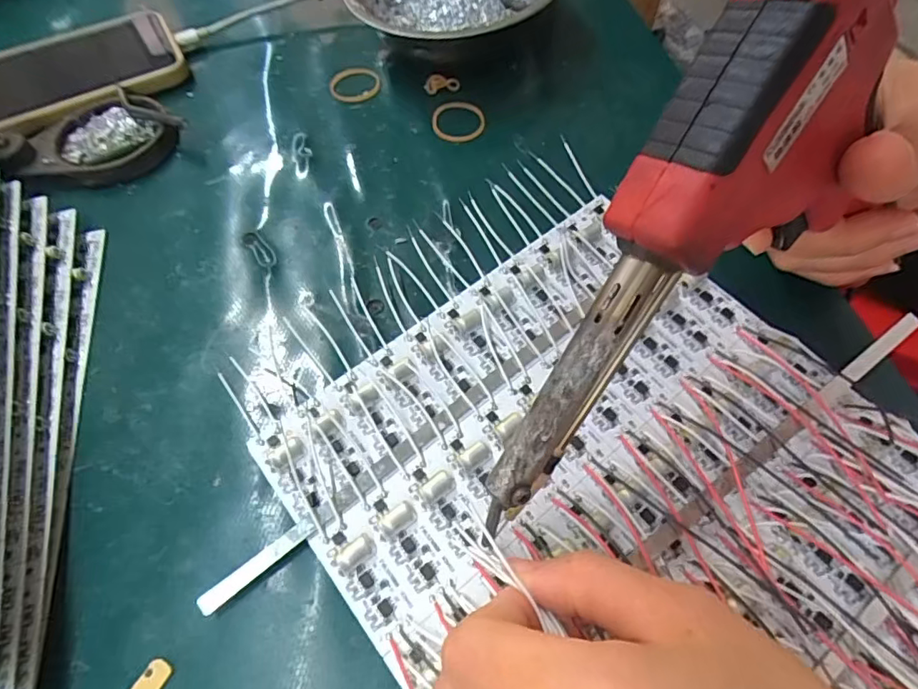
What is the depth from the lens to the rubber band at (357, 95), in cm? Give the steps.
Edge pixels: (328, 85), (381, 85)
Real size across the view ≈ 3.3 cm
Size in the image = 381 - 328 = 53 px
Focal length ≈ 540 px
Distance = focal length · real size / size in the image = 540 · 3.3 / 53 = 33.6 cm
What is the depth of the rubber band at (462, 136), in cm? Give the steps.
Edge pixels: (431, 122), (486, 122)
Real size across the view ≈ 3.2 cm
Size in the image = 486 - 431 = 55 px
Distance = focal length · real size / size in the image = 540 · 3.2 / 55 = 31.4 cm
